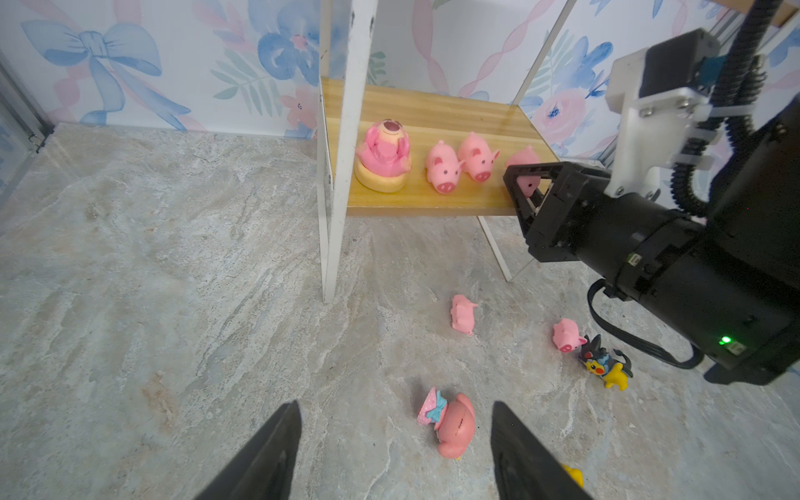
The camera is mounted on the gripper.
What's the planar correction from the current tool axis to the toy seen at (381, 169), in cm? A rough figure will do. Don't use digits.
Answer: Left: one centimetre; up: four centimetres
How far does the hand have to reach forward to get level with the toy seen at (381, 169), in cm? A rough figure will do. Don't use digits.
Answer: Eighteen centimetres
What two moves in the plane at right angles to the fingers would put the TCP in line with the pig seen at (476, 155), in cm? A rough figure will do. Don't use digits.
Answer: Right: eight centimetres; up: four centimetres
Distance from the jaw tips to the pig seen at (476, 155) along the approach axis, in cm? A rough figure will do. Don't use digits.
Answer: Twenty-three centimetres
